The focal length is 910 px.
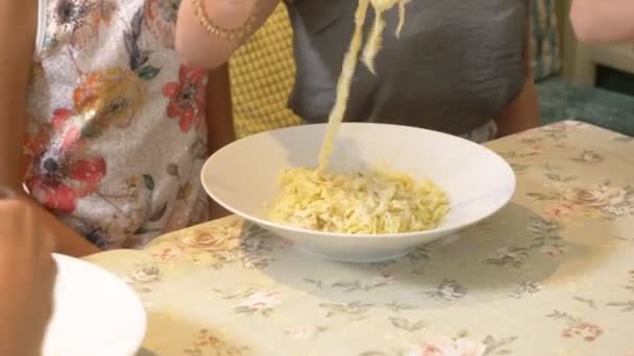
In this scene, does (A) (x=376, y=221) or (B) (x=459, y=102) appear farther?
(B) (x=459, y=102)

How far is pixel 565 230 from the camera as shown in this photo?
1.00 m

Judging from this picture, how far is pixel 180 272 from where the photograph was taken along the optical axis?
0.90 meters

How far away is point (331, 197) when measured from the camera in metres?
0.95

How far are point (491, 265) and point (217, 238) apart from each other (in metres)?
0.29

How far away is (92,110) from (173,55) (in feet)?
0.45

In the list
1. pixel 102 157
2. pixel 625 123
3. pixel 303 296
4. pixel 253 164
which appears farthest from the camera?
pixel 625 123

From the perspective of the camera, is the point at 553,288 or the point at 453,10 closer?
the point at 553,288

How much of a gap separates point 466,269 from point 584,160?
348 millimetres

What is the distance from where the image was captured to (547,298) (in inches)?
33.8

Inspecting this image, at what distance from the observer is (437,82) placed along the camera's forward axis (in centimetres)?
129

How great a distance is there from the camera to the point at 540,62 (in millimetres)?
2590

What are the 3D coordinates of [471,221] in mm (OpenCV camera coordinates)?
(149, 42, 879)

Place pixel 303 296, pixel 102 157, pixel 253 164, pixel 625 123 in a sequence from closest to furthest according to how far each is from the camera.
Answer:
pixel 303 296 → pixel 253 164 → pixel 102 157 → pixel 625 123

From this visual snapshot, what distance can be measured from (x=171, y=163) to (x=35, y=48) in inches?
9.9

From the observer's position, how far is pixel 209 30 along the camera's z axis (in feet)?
3.45

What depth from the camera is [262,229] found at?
39.5 inches

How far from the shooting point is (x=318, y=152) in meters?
1.08

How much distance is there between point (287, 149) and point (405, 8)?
0.31m

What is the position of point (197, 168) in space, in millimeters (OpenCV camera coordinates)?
(-178, -15, 1358)

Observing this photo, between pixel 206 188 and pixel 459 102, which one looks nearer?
pixel 206 188

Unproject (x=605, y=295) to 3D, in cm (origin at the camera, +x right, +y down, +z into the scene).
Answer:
(27, 11, 86)

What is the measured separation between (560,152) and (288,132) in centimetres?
38
